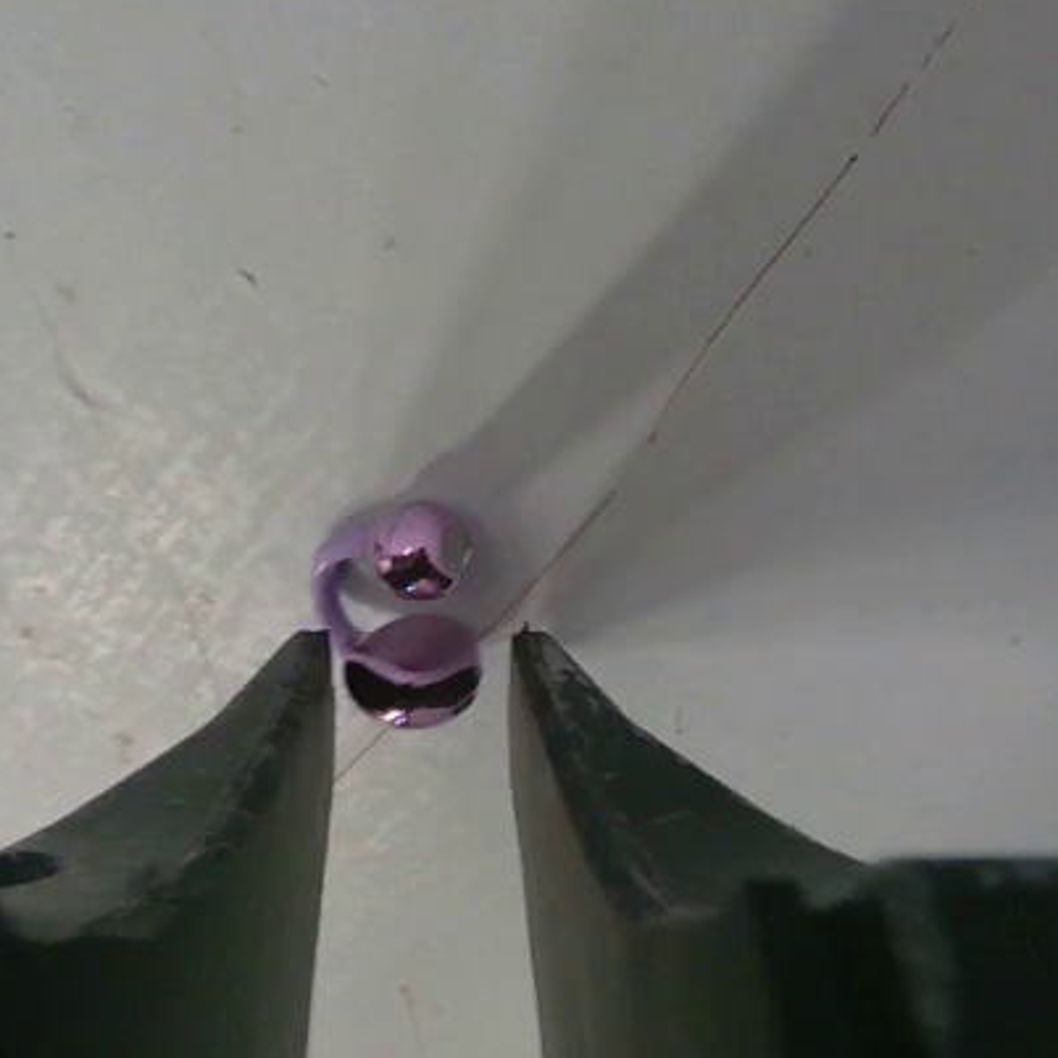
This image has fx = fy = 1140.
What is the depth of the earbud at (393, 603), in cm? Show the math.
Physical span ≈ 2.8 cm
Edges: (386, 519), (404, 726)
Span in the image = √((404 − 386)² + (726 − 519)²) = 208 px
Distance from the camera = focal length × physical span / span in the image = 1140 × 2.8 / 208 = 15.3 cm
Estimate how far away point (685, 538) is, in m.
0.139
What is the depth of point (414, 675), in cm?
15.1
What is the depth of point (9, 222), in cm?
14.3
